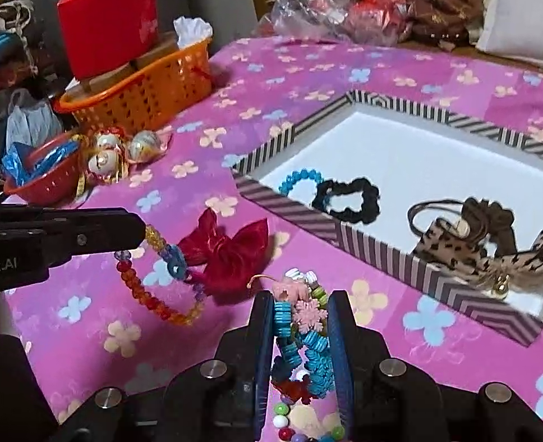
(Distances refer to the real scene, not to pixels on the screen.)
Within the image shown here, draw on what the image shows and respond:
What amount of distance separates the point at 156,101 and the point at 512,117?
59.5 cm

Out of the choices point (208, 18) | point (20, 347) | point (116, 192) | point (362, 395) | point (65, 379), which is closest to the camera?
point (362, 395)

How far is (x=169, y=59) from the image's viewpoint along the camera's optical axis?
0.56 metres

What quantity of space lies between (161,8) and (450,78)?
1220 millimetres

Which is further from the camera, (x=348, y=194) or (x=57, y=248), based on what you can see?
(x=348, y=194)

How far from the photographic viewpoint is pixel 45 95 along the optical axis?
42.35 inches

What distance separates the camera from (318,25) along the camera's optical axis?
906mm

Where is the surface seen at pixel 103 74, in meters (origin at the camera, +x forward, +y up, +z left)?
(0.521, 0.253, 0.300)

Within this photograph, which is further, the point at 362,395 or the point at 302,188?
the point at 302,188

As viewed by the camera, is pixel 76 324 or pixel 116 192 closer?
pixel 76 324

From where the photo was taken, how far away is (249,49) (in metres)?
0.81

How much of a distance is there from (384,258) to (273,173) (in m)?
0.19

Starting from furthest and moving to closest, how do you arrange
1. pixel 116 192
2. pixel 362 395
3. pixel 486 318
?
1. pixel 116 192
2. pixel 486 318
3. pixel 362 395

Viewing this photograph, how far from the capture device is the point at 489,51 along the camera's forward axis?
687mm

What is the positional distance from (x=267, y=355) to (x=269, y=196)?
25.0 cm

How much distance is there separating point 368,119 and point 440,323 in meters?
0.32

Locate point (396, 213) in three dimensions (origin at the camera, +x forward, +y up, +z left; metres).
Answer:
(0.312, 0.007, -0.118)

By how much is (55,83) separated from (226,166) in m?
1.11

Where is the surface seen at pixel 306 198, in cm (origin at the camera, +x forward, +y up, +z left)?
(35.5, 2.3, -3.6)

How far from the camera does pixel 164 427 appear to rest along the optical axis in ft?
0.19

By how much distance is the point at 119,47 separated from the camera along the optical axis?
0.51 metres

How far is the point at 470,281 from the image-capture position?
220 millimetres

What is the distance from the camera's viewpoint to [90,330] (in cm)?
29.0
